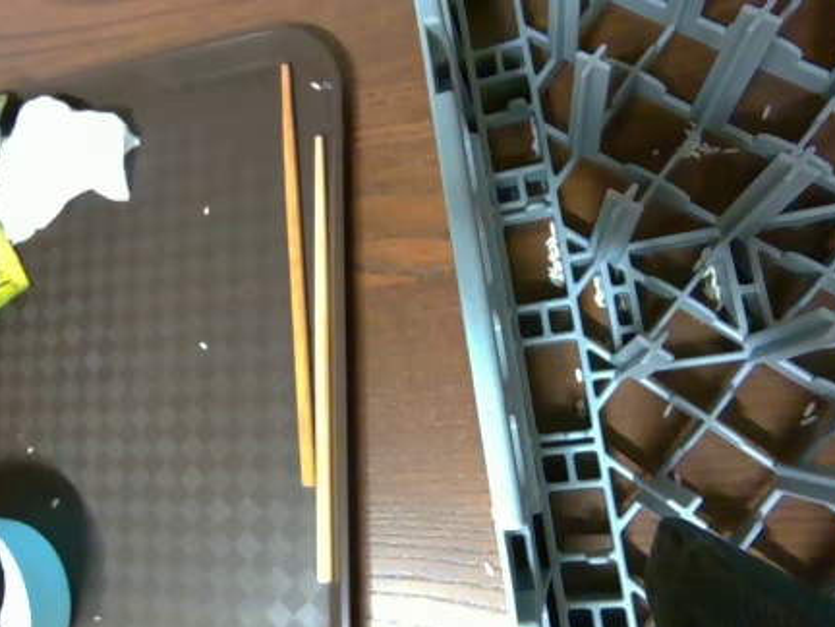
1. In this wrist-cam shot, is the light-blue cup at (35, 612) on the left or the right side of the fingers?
left
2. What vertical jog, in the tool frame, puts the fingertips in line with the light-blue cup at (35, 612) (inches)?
down 7.6
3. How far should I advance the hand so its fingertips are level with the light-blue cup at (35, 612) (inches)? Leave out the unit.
6.6
